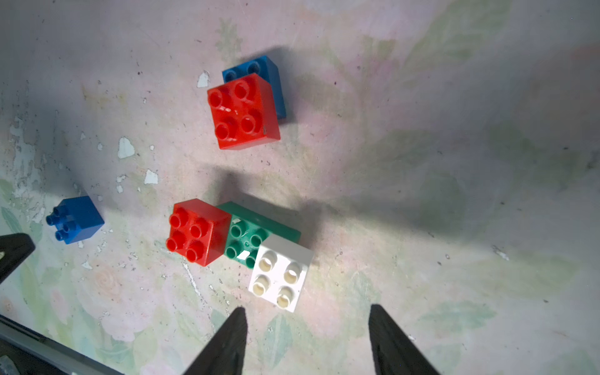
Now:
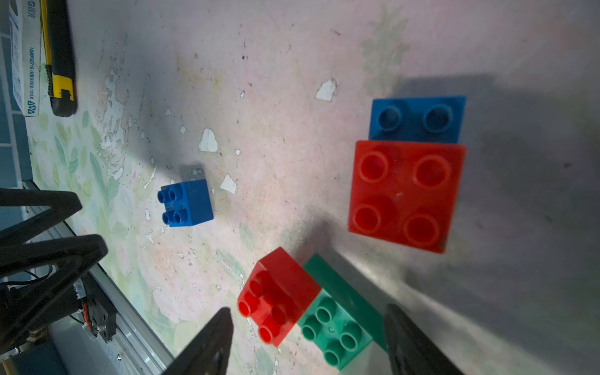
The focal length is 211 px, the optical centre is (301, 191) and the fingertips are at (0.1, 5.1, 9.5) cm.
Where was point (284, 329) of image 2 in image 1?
[208, 251]
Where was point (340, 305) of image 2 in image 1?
[247, 220]
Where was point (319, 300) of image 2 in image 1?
[233, 225]
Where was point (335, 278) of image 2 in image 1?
[244, 211]
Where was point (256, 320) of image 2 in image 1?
[183, 249]
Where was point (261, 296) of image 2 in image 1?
[182, 226]
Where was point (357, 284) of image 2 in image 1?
[262, 210]
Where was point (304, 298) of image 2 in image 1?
[219, 224]
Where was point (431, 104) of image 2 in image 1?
[248, 63]
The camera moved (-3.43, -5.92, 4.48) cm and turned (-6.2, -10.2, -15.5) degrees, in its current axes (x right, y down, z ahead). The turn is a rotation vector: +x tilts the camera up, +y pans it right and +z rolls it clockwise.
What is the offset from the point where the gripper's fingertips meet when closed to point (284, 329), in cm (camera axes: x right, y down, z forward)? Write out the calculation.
Same point in image 1: (208, 251)
Lens distortion: small
With the camera's turn undone = (208, 251) rotated by (6.2, 10.2, 15.5) degrees = (242, 204)
Parallax in y = 204 − 329 = -125 px
Pixels from centre = 204 − 191 = 13 px
Depth = (focal length × move down − pixels from centre × move ahead) / parallax = (211 × (-5.92) − 13 × 4.48) / (-125) = (-1249.12 − 58.24) / (-125) = -1307.36 / (-125) = 10.5 cm
Right of the camera ≈ -0.8 cm
Down from the camera ≈ 6.4 cm
From the fingertips = (right, down, depth) − fingertips = (-0.8, 6.4, 10.5) − (0.1, 5.1, 9.5) = (-0.9, 1.3, 1.0) cm
Between the fingers? maybe
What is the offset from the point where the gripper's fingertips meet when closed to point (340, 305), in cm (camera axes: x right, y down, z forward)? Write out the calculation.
Same point in image 1: (247, 220)
Lens distortion: small
With the camera's turn undone = (247, 220) rotated by (6.2, 10.2, 15.5) degrees = (283, 187)
Parallax in y = 187 − 305 = -118 px
Pixels from centre = 187 − 191 = -4 px
Depth = (focal length × move down − pixels from centre × move ahead) / parallax = (211 × (-5.92) − (-4) × 4.48) / (-118) = (-1249.12 − (-17.92)) / (-118) = -1231.2 / (-118) = 10.4 cm
Right of the camera ≈ 1.9 cm
Down from the camera ≈ 5.2 cm
From the fingertips = (right, down, depth) − fingertips = (1.9, 5.2, 10.4) − (0.1, 5.1, 9.5) = (1.8, 0.1, 0.9) cm
Between the fingers? maybe
